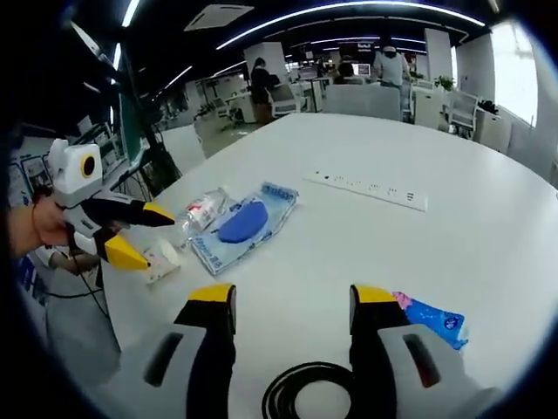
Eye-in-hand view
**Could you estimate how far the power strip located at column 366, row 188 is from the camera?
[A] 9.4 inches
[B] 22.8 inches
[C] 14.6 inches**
[C]

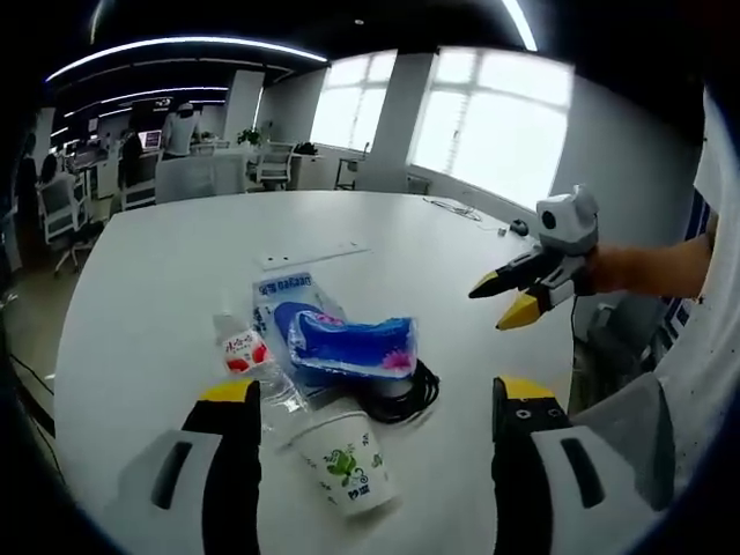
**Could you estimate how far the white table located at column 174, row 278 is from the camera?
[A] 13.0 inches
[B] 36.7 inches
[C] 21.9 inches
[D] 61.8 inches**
[A]

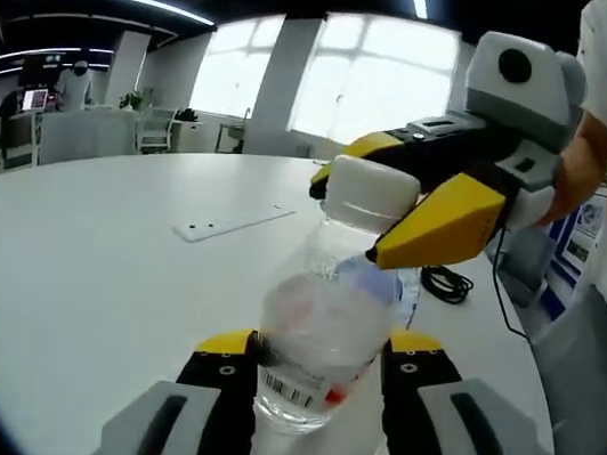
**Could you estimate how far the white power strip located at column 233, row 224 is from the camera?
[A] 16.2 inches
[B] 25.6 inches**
[A]

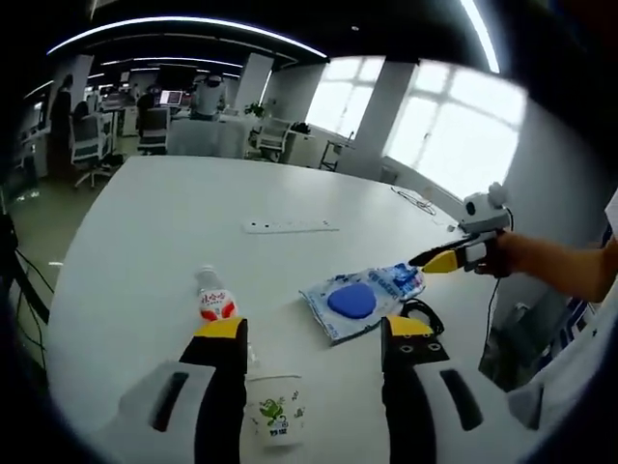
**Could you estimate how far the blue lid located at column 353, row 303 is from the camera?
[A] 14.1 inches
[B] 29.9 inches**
[A]

